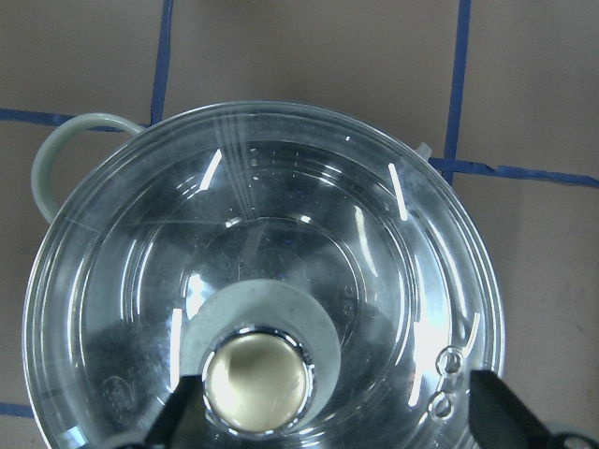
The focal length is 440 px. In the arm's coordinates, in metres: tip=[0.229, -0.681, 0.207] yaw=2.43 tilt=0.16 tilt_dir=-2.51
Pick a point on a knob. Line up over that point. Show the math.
Knob: at (257, 378)
Where the gripper would land: (327, 363)
Offset right in the picture: about -0.028 m
Offset up in the picture: about 0.001 m
Picture right, in the arm's axes = (cos(yaw), sin(yaw)) = (cos(2.43), sin(2.43)) = (-0.757, 0.653)
Picture up, in the arm's axes = (-sin(yaw), cos(yaw)) = (-0.653, -0.757)
Move = offset right * picture right + offset up * picture up = -0.028 * (-0.757, 0.653) + 0.001 * (-0.653, -0.757) = (0.021, -0.019) m
Goal = tip + move = (0.229, -0.681) + (0.021, -0.019) = (0.250, -0.700) m
Distance to move = sqrt(0.021^2 + (-0.019)^2) = 0.028 m
Lined up before moving (within 0.02 m)? 0.028 >= 0.02, so no
